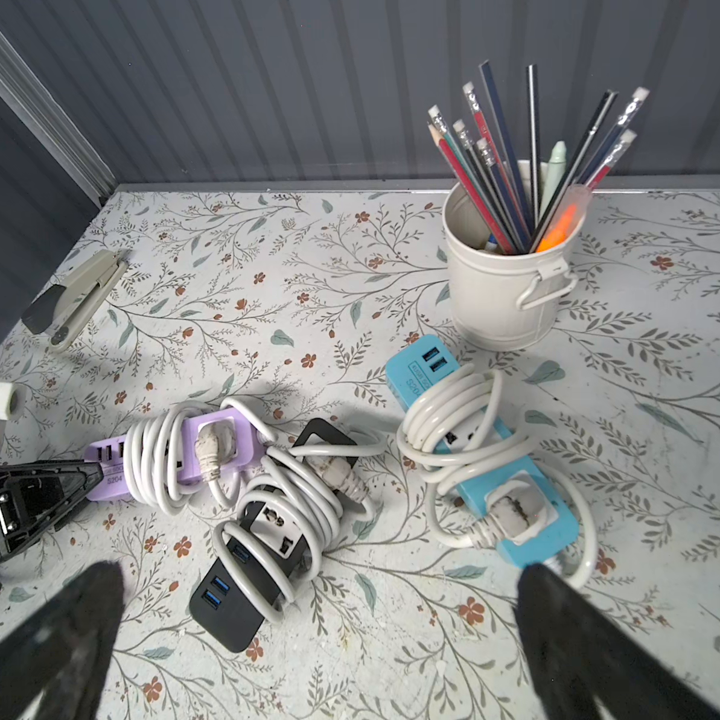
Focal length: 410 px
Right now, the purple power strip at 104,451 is 34.2 centimetres from the gripper tips.
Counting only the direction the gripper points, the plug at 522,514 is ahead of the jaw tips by 11.2 centimetres.
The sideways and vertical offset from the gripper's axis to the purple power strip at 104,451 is 20.1 centimetres to the left and 15.1 centimetres down.
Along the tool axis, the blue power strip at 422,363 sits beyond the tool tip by 20.9 centimetres.
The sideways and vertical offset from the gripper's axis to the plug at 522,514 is 11.6 centimetres to the right and 9.6 centimetres down.
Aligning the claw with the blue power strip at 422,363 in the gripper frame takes 7.3 centimetres to the right and 5.4 centimetres down.
